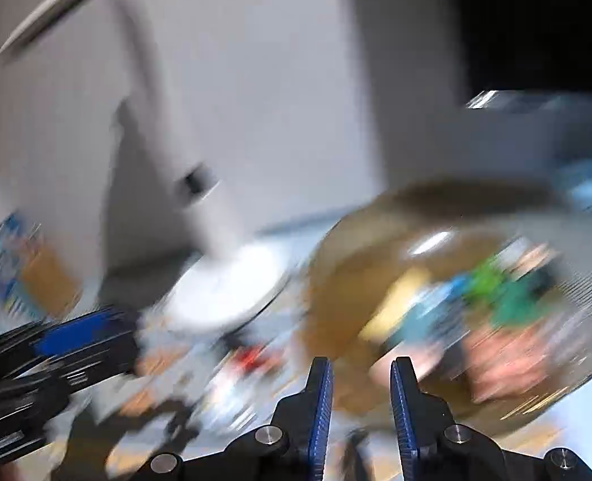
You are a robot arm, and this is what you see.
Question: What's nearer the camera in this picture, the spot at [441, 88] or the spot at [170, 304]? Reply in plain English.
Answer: The spot at [441, 88] is closer to the camera.

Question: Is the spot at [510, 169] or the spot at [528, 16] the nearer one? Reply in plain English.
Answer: The spot at [528, 16] is closest.

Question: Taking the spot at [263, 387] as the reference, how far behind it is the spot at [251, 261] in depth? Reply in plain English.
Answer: Roughly 0.144 m farther from the camera.

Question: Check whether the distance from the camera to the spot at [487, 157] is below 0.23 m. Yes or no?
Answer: No.

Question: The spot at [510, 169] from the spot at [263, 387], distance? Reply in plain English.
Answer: It's about 0.390 m.

